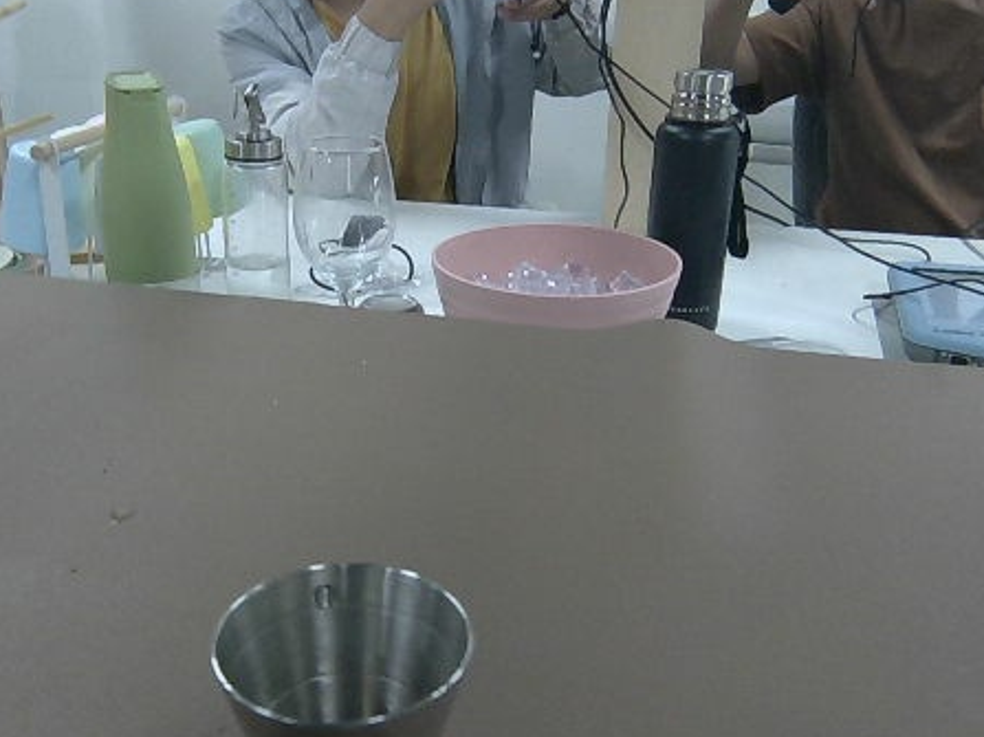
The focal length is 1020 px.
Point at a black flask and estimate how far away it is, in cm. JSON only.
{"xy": [696, 139], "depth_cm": 84.7}
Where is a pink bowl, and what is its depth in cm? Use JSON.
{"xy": [496, 249], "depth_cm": 88.4}
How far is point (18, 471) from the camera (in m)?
0.479
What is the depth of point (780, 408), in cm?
54.1
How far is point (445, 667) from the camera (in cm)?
19.4
